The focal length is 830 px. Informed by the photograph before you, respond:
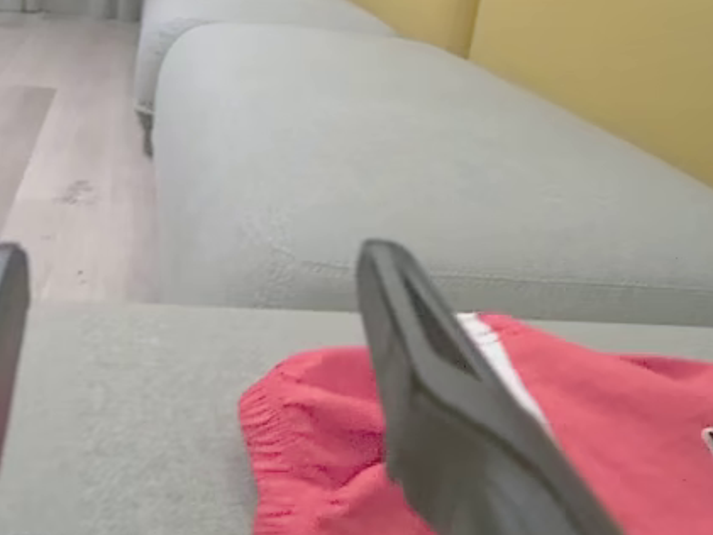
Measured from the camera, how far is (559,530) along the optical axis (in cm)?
7.2

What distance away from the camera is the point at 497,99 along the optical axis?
1.124 metres

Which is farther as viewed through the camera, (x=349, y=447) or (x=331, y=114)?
(x=331, y=114)

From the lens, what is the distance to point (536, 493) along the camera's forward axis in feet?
0.248

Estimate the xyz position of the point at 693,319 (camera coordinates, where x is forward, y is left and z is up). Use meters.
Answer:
(0.702, -0.254, -0.038)

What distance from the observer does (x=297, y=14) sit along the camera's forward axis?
174.2 centimetres

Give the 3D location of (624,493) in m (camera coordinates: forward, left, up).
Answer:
(0.280, -0.080, -0.069)

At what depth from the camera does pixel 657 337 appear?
52.5 centimetres

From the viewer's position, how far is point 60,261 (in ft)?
4.099

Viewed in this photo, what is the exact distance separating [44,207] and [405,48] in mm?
697

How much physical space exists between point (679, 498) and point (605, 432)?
28 mm

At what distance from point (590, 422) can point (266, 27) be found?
125.8cm

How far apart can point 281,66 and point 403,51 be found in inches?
13.49

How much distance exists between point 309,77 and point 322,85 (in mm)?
42

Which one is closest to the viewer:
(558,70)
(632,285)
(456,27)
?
(632,285)

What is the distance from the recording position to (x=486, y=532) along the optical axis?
0.076 metres

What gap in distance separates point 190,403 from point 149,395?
18 millimetres

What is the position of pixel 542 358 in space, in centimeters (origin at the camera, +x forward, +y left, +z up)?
(31.0, -6.3, -3.1)

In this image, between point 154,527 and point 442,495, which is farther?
point 154,527

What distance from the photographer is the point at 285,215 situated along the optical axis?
674mm

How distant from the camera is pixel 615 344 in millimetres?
508

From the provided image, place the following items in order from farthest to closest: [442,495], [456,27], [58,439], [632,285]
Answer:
[456,27] > [632,285] > [58,439] > [442,495]

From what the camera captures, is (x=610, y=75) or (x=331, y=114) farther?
(x=610, y=75)
